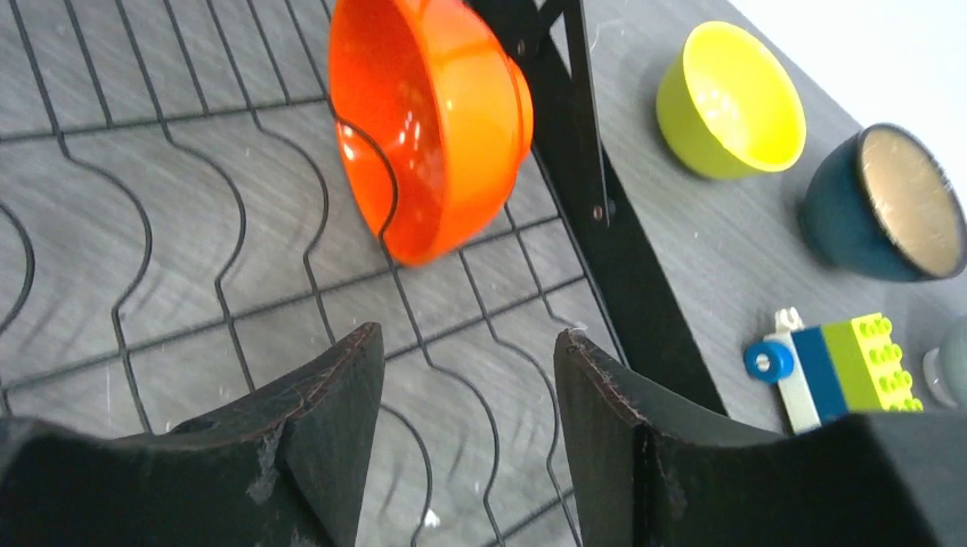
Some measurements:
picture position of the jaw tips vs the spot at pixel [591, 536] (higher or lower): Higher.
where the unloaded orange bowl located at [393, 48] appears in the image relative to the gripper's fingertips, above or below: Above.
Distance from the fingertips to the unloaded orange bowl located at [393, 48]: 142 mm.
